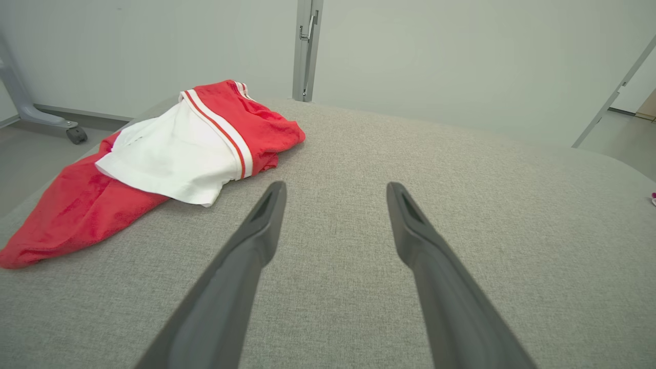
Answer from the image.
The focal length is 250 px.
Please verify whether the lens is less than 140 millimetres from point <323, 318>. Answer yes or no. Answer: No
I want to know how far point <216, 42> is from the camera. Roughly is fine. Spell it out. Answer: Six hundred seventy-five millimetres
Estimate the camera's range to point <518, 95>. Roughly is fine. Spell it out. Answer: Seven hundred thirty-two millimetres
